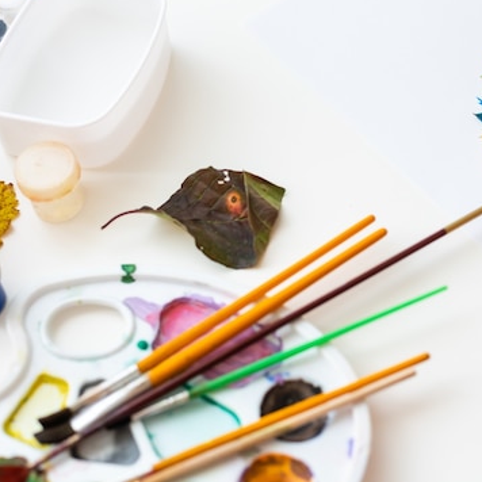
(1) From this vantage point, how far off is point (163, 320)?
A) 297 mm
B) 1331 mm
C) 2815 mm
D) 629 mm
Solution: D
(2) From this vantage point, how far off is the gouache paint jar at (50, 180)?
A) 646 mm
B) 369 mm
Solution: A
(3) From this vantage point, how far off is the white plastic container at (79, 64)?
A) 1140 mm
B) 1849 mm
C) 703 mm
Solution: C
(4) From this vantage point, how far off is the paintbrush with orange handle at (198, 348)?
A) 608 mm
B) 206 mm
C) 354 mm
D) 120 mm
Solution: A
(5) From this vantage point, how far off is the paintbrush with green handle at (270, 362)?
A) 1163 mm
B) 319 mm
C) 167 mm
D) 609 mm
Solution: D
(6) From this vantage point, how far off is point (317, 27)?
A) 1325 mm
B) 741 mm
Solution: B
